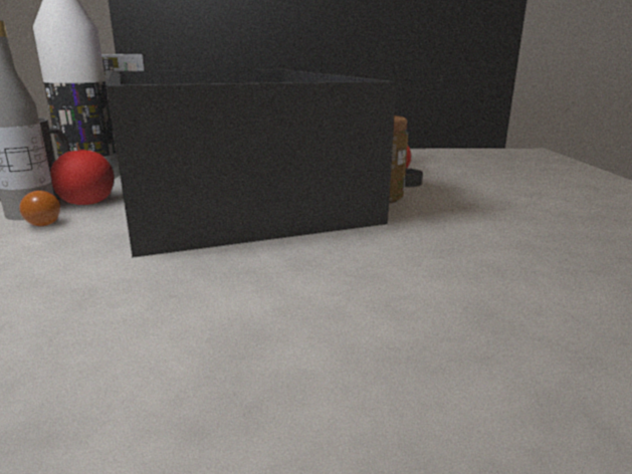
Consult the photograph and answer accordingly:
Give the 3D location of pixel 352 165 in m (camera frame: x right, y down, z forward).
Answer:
(0.042, -0.083, 0.550)

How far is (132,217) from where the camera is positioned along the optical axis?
0.48 metres

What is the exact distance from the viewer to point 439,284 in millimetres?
441

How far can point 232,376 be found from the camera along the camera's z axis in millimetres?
315

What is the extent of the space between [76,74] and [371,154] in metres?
0.47

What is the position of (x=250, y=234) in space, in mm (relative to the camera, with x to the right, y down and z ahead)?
(-73, -3, 534)

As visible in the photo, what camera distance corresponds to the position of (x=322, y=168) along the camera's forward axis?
53.8 centimetres

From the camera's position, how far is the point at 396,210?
650mm

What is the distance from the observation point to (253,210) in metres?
0.53

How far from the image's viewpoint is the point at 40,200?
562 millimetres

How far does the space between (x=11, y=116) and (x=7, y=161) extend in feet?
0.17

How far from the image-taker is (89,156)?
2.100 ft

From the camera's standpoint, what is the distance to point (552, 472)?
0.24 metres

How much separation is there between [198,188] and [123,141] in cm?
8.4

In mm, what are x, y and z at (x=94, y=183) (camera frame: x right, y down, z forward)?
(-293, -71, 635)

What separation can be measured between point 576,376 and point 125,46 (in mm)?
1204

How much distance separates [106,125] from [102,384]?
57.5 cm

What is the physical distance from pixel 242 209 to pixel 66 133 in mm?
400
